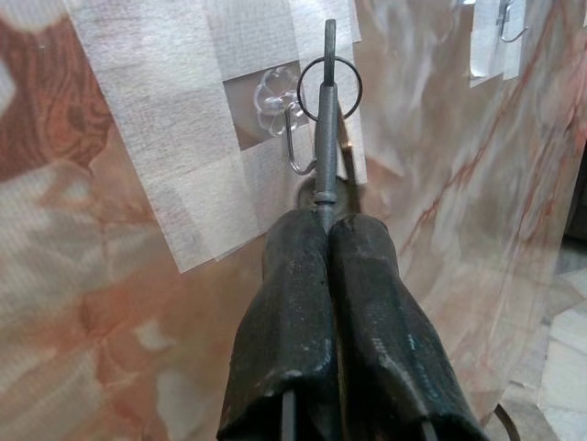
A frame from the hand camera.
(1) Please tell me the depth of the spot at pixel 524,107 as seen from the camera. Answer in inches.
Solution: 13.1 inches.
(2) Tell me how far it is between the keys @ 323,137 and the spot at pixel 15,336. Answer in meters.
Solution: 0.103 meters.
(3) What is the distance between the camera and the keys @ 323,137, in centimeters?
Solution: 12.1 centimeters.
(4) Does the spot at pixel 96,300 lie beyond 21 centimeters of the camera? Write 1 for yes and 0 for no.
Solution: 0
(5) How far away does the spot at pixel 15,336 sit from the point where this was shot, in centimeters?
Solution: 9.6 centimeters.
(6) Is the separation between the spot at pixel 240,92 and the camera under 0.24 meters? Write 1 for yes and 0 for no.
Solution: 1
